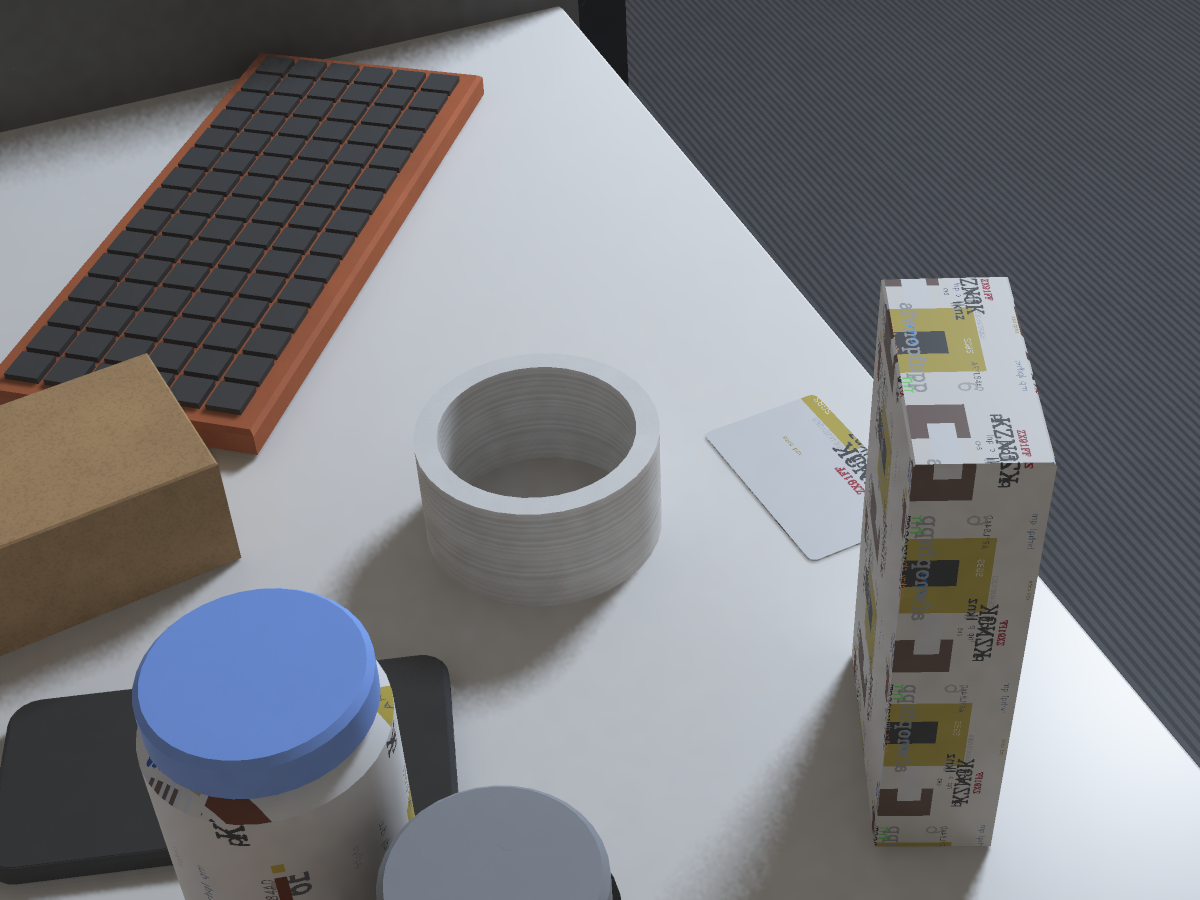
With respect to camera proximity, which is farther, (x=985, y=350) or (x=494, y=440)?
(x=494, y=440)

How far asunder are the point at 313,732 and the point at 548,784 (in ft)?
0.557

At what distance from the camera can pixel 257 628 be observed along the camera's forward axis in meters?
0.474

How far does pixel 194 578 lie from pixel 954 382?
12.92 inches

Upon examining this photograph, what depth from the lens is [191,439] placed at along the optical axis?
26.29 inches

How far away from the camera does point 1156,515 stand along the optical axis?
184.0cm

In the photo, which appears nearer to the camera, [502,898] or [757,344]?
[502,898]

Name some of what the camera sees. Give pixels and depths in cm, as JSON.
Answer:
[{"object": "keyboard", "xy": [253, 241], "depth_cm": 82.6}, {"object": "box", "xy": [946, 556], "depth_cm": 48.7}]

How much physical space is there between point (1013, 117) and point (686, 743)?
199.0 cm

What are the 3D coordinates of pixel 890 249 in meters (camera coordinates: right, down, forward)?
(0.366, -0.253, 2.218)

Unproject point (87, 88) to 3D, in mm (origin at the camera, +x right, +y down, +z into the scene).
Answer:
(-276, -195, 947)

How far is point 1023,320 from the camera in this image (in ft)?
6.882

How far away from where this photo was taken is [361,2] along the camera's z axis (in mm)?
977

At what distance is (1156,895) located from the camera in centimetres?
55.8

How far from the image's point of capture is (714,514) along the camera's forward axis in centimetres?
69.8

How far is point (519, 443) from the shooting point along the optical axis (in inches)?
28.37

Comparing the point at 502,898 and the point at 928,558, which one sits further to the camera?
the point at 928,558

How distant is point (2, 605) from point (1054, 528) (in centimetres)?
137.6
